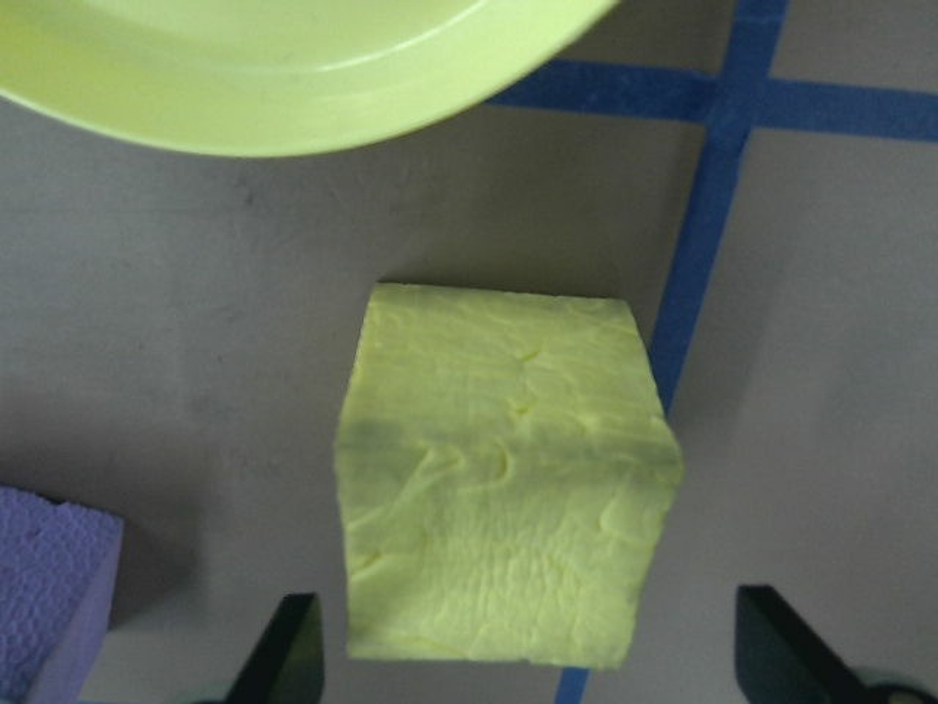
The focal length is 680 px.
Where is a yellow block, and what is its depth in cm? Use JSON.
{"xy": [506, 500], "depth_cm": 12.2}
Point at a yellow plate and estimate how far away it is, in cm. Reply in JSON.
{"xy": [295, 60], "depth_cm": 12.9}
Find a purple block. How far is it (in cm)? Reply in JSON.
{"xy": [52, 588], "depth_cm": 18.0}
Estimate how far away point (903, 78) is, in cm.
14.0
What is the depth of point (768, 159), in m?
0.149
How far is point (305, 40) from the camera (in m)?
0.129
